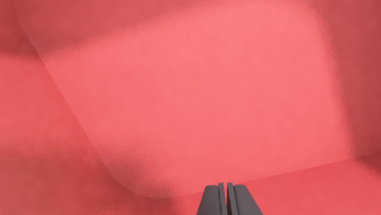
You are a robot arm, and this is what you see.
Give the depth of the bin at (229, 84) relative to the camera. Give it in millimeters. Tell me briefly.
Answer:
From the lens, the bin at (229, 84) is about 186 millimeters away.
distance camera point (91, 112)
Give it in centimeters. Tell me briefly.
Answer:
Point (91, 112) is at a depth of 20.1 centimeters.
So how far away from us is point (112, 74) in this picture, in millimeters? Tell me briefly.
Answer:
Point (112, 74) lies at roughly 188 millimeters from the camera.
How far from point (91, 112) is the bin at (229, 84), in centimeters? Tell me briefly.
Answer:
The distance of the bin at (229, 84) from point (91, 112) is about 7.1 centimeters.
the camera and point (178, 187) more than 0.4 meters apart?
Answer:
no
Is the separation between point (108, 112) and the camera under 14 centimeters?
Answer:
no
